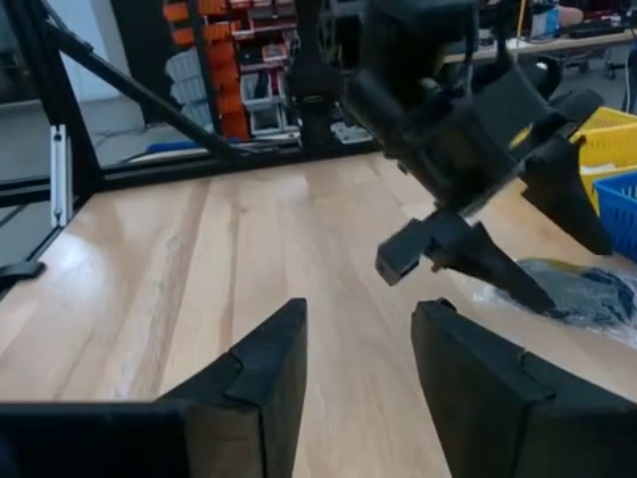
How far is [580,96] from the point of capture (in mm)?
282

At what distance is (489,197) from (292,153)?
1.428ft

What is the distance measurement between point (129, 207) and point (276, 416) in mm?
594

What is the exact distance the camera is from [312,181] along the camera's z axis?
1.997 feet

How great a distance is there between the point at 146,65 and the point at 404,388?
390.9cm

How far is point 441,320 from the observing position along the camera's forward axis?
8.8 cm

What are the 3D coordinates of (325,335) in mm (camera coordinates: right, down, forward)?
(6, 74, 326)

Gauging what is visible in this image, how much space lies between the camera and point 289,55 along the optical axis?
626mm

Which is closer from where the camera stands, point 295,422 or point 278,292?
point 295,422

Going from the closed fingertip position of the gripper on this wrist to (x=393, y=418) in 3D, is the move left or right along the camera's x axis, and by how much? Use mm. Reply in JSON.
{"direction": "right", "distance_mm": 35}

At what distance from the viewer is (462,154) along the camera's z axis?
260mm

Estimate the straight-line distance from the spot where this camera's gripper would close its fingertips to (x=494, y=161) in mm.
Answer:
182

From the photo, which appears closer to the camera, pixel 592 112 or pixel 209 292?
pixel 592 112

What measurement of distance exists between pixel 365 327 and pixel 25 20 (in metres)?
0.58

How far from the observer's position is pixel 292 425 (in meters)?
0.08

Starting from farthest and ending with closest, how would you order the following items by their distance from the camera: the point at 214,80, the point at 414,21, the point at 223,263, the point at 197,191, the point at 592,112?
the point at 214,80 > the point at 197,191 > the point at 223,263 > the point at 592,112 > the point at 414,21

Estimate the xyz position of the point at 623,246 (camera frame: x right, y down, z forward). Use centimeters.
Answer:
(26.5, 0.6, 37.0)

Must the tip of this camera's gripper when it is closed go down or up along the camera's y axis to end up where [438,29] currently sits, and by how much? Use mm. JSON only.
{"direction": "up", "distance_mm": 135}

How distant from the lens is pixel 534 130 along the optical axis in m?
0.29

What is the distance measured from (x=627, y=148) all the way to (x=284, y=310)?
1.841 feet

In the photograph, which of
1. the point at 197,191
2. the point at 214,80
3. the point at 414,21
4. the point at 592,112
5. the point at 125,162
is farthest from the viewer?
the point at 214,80

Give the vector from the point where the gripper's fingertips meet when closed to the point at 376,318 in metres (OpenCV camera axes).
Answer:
(0.035, 0.043, 0.228)

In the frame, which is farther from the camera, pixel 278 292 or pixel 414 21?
pixel 278 292

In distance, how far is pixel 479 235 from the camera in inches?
10.48

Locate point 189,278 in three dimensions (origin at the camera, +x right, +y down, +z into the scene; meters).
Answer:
(-0.127, 0.038, 0.417)

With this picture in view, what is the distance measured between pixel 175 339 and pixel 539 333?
274 millimetres

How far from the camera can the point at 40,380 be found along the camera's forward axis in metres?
0.31
